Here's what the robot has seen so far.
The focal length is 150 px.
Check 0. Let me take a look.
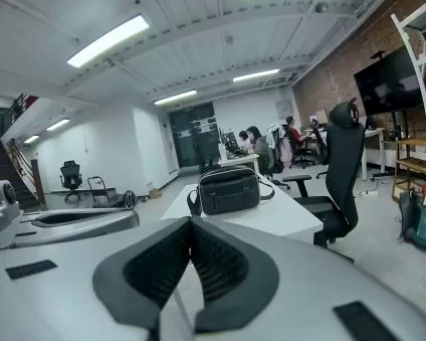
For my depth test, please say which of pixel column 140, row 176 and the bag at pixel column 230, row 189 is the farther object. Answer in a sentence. That would be pixel column 140, row 176.
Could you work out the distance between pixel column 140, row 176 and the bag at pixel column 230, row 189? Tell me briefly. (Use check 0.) ~3.38 metres
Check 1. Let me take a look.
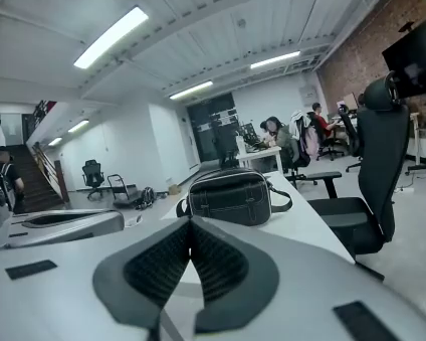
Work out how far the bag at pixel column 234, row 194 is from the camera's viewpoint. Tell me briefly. Depth: 0.46 metres.
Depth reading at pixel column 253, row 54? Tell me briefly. About 3.00 metres.
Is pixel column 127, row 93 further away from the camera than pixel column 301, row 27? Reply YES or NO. YES
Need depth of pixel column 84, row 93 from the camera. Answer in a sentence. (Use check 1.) Its depth is about 2.17 metres.
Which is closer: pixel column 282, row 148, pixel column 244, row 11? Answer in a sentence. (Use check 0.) Pixel column 244, row 11 is nearer.
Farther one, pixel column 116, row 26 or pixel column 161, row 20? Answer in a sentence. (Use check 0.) Pixel column 161, row 20 is farther.
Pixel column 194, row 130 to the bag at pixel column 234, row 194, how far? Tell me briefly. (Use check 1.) ~4.77 metres
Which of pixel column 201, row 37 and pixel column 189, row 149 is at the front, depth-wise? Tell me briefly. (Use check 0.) Should be pixel column 201, row 37.
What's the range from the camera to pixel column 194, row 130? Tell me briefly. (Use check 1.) Looks like 4.97 metres.
